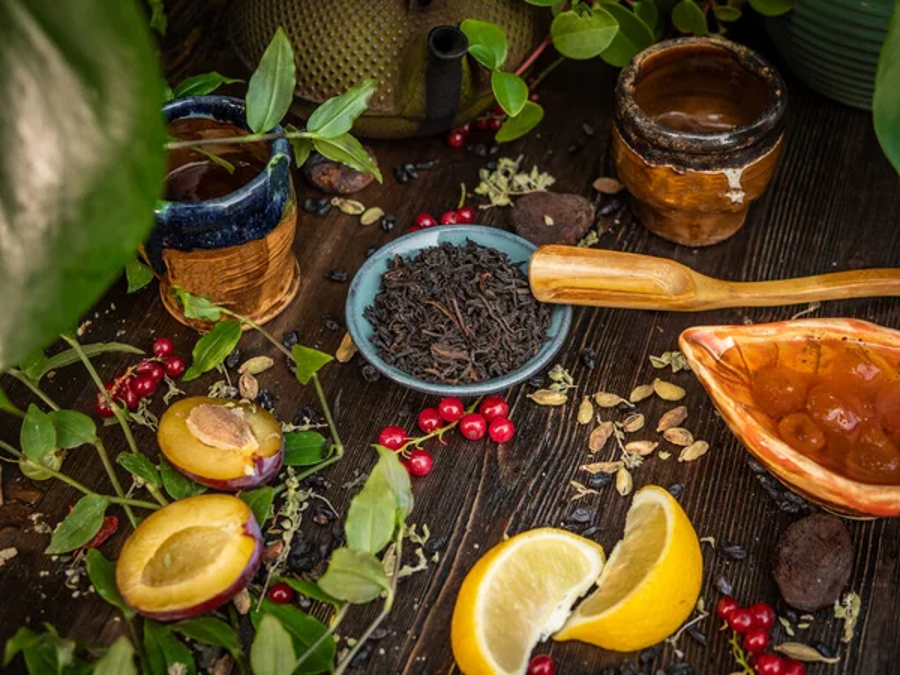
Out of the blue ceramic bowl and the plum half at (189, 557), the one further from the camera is the blue ceramic bowl.
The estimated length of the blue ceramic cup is 8 cm.
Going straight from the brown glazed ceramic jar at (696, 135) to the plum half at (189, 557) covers 24 cm.
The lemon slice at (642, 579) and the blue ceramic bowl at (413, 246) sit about 17 cm from each other.
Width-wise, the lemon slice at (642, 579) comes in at 3 cm.
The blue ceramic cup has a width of 5 cm.
